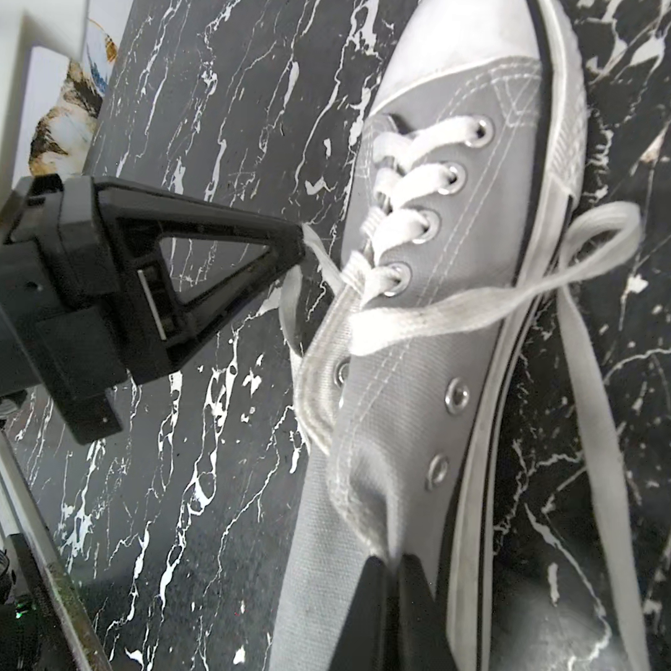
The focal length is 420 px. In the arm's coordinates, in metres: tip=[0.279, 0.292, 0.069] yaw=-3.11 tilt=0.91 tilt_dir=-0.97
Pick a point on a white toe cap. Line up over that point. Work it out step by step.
White toe cap: at (471, 26)
Going straight down, the gripper lands at: (435, 571)
Gap right in the image ≈ 0.017 m
Gap up in the image ≈ 0.148 m
Image right, in the arm's axes = (cos(yaw), sin(yaw)) = (cos(-3.11), sin(-3.11)) = (-1.000, -0.032)
Image up, in the arm's axes = (-sin(yaw), cos(yaw)) = (0.032, -1.000)
Move = gap right × image right + gap up × image up = 0.017 × (-1.000, -0.032) + 0.148 × (0.032, -1.000) = (-0.012, -0.149) m
Goal = tip + move = (0.279, 0.292) + (-0.012, -0.149) = (0.267, 0.143) m
Distance to move = √((-0.012)² + (-0.149)²) = 0.149 m
Already lined up (within 0.02 m)? 0.149 ≥ 0.02, so no
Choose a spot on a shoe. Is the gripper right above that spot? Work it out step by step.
Shoe: at (458, 245)
Going straight down, the gripper lands at: (435, 571)
Gap right in the image ≈ 0.009 m
Gap up in the image ≈ 0.079 m
Image right, in the arm's axes = (cos(yaw), sin(yaw)) = (cos(-3.11), sin(-3.11)) = (-1.000, -0.032)
Image up, in the arm's axes = (-sin(yaw), cos(yaw)) = (0.032, -1.000)
Move = gap right × image right + gap up × image up = 0.009 × (-1.000, -0.032) + 0.079 × (0.032, -1.000) = (-0.006, -0.079) m
Goal = tip + move = (0.279, 0.292) + (-0.006, -0.079) = (0.273, 0.213) m
Distance to move = √((-0.006)² + (-0.079)²) = 0.079 m
Lined up (within 0.02 m)? 0.079 ≥ 0.02, so no
